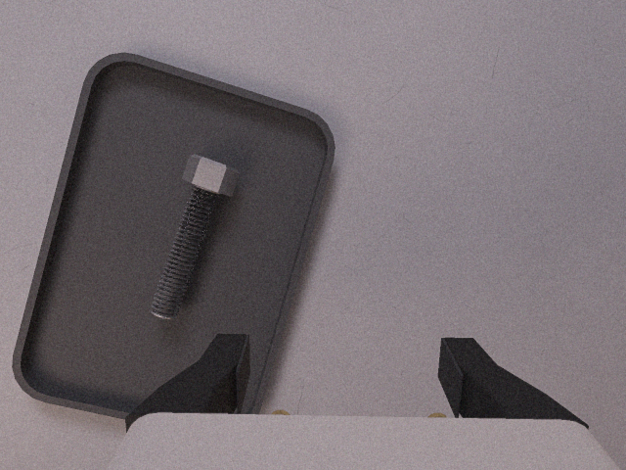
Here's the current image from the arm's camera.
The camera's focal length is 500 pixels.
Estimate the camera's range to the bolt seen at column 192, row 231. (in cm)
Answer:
Close to 20.4 cm.
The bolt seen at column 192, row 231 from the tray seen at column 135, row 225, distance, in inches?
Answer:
Close to 1.1 in.
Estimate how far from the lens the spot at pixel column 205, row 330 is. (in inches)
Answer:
The depth is 8.7 in.
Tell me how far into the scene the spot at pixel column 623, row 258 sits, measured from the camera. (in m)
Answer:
The spot at pixel column 623, row 258 sits about 0.248 m away.
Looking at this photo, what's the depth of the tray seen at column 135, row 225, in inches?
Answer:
About 8.4 in.
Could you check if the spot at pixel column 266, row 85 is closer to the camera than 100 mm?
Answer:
No
